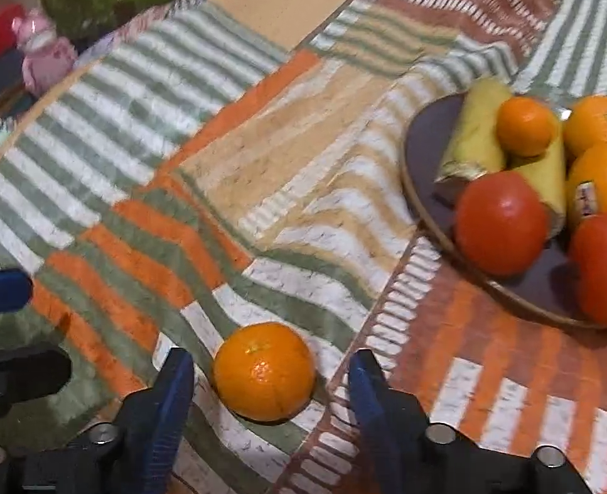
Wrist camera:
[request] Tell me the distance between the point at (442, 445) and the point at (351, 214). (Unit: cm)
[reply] roughly 12.5 centimeters
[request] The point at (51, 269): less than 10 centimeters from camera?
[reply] No
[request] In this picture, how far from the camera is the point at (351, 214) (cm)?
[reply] Close to 18.3 centimeters.
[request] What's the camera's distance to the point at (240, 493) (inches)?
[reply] It's roughly 4.6 inches from the lens.
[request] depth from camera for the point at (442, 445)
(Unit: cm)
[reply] I'd estimate 7.3 centimeters.
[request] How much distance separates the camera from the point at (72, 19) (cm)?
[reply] Roughly 108.3 centimeters.
